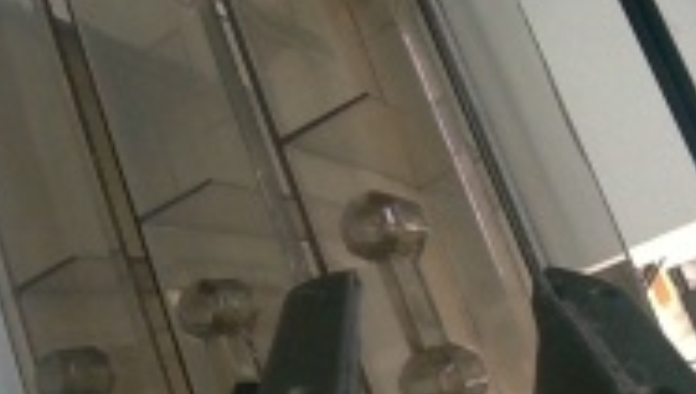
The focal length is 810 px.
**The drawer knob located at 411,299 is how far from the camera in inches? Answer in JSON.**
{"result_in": 4.9}

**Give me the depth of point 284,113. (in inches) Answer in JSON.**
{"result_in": 5.6}

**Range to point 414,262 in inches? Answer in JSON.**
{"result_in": 5.0}

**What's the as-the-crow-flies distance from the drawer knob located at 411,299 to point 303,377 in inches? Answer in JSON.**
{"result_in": 2.0}

